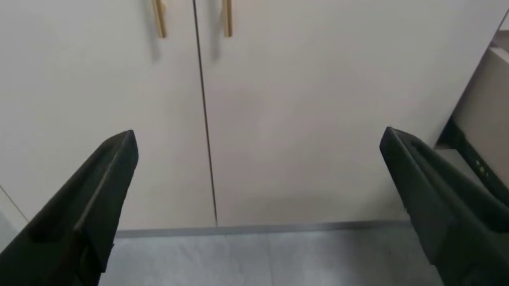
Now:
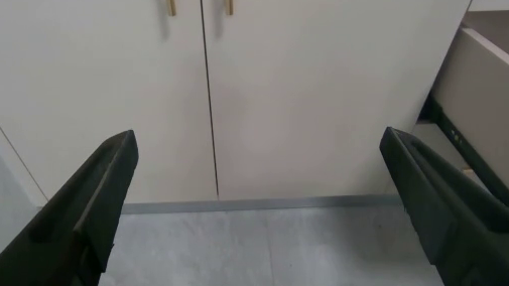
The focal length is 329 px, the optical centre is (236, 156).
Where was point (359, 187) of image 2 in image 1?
[368, 212]
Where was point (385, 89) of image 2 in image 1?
[402, 113]
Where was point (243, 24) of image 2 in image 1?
[244, 45]
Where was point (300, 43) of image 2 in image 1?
[309, 66]
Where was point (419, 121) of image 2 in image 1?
[439, 145]
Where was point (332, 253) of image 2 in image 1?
[339, 282]
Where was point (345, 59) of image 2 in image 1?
[358, 83]
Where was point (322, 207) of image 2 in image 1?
[328, 230]
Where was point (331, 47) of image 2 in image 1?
[343, 70]
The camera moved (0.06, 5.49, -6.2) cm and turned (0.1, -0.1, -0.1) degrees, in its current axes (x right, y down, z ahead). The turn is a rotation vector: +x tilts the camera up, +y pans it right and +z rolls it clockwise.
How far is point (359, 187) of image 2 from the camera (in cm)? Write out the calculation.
In image 1: (368, 212)
Lens distortion: small
With the camera's turn undone = (368, 212) rotated by (-0.1, 0.1, 0.1) degrees = (369, 213)
Parallax in y = 213 - 187 = 26 px
Pixels from centre = 213 - 156 = 57 px
Depth = (focal length · move down - pixels from centre · move ahead) / parallax = (329 · 5.49 - 57 · (-6.2)) / 26 = (1806.21 - (-353.4)) / 26 = 2159.61 / 26 = 83.1 cm
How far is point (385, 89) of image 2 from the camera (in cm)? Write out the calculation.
In image 1: (402, 113)
Lens distortion: small
With the camera's turn undone = (402, 113) rotated by (-0.1, 0.1, 0.1) degrees = (403, 114)
Parallax in y = 114 - 89 = 25 px
Pixels from centre = 114 - 156 = -42 px
Depth = (focal length · move down - pixels from centre · move ahead) / parallax = (329 · 5.49 - (-42) · (-6.2)) / 25 = (1806.21 - 260.4) / 25 = 1545.81 / 25 = 61.8 cm
